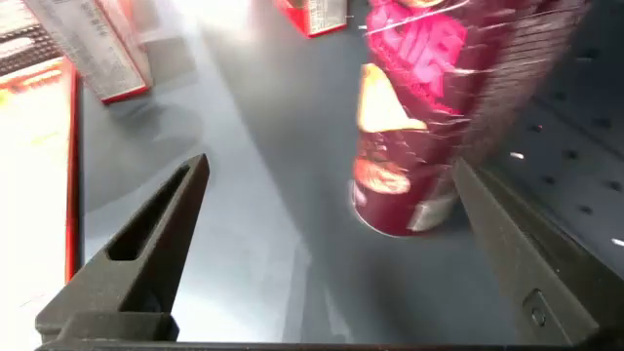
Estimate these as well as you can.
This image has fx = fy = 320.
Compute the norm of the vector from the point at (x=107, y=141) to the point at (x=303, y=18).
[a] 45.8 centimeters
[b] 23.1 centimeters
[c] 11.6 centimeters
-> [b] 23.1 centimeters
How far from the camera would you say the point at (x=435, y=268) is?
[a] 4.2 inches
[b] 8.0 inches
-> [b] 8.0 inches
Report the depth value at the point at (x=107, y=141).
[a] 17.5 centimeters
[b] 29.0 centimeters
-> [b] 29.0 centimeters
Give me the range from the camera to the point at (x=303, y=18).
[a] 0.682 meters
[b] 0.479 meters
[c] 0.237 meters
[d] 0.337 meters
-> [d] 0.337 meters
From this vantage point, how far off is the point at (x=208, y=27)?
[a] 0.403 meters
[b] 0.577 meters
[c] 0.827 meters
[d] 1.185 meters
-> [a] 0.403 meters
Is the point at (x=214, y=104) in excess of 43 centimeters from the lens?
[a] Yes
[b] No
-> [b] No
